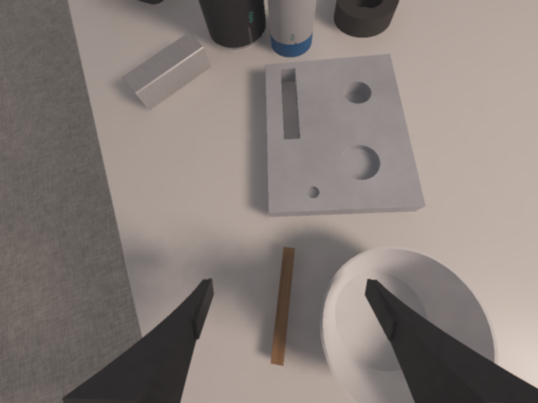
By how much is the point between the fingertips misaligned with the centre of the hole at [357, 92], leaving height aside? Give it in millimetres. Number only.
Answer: 177
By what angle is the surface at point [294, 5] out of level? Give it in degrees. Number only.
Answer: 90
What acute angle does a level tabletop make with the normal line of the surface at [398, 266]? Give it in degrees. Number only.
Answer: 24
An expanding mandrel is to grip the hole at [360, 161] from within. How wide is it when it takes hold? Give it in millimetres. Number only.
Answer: 32
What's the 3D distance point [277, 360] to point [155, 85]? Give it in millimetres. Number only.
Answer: 263
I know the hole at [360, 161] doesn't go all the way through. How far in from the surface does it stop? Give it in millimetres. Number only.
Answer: 7
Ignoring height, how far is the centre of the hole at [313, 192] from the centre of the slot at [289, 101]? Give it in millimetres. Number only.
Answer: 90
